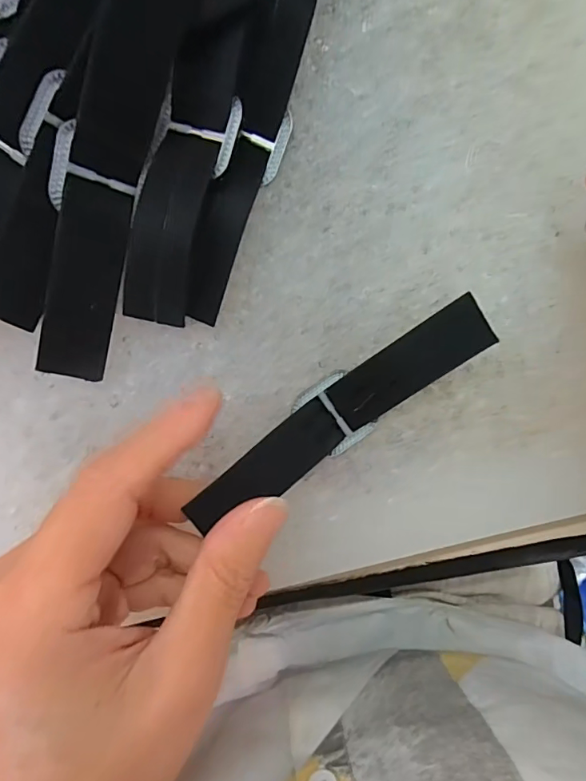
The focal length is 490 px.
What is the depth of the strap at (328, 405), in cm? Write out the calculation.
Edges: (188, 520), (481, 313)
Physical size ≈ 12.8 cm
Size in the image = sqrt((481 - 188)^2 + (520 - 313)^2) = 359 px
Distance = focal length * physical size / size in the image = 490 * 12.8 / 359 = 17.5 cm
